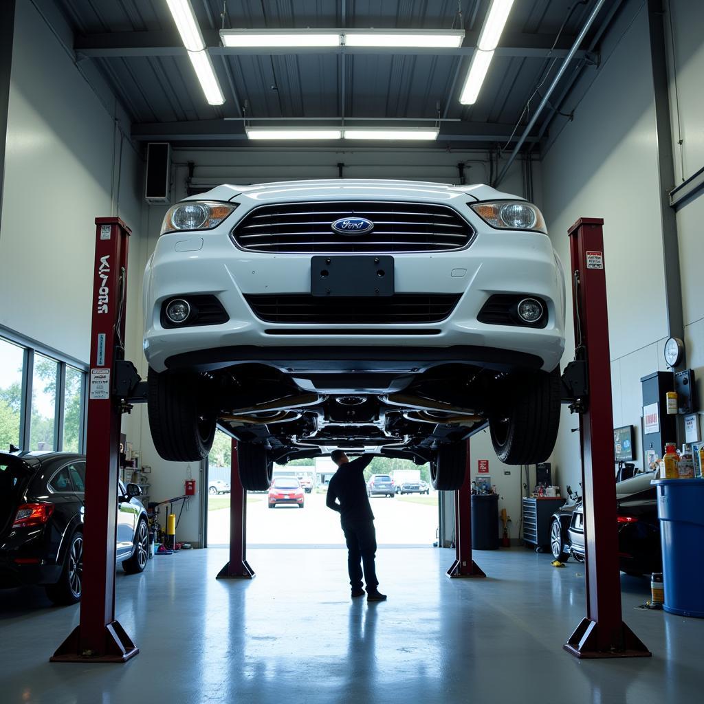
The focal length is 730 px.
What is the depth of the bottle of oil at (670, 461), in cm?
564.1
